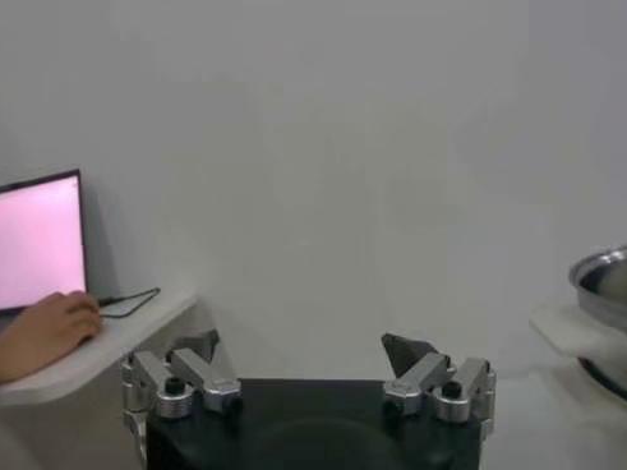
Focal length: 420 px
The range from the camera to the spot at pixel (82,362) is 0.46 metres.
The range from the camera to the laptop at (7,242) is 0.76 metres.
The range from the camera to the spot at pixel (566,399) is 0.36 metres.
The range from the camera to the spot at pixel (60,152) is 0.77 metres.
